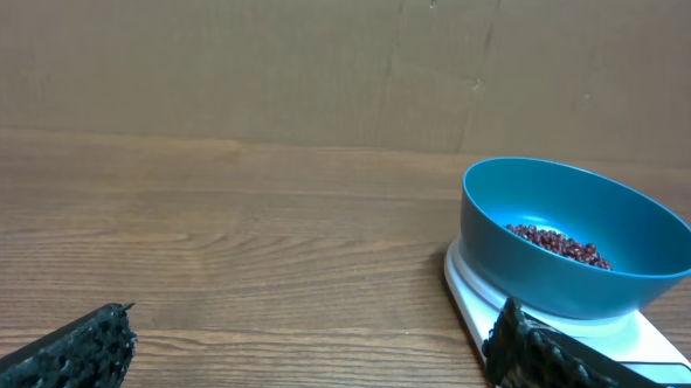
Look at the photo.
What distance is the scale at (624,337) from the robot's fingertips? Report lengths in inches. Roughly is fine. 13 in
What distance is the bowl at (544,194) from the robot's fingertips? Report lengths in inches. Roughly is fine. 14 in
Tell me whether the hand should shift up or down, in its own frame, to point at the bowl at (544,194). down
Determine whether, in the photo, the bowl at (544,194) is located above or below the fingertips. above
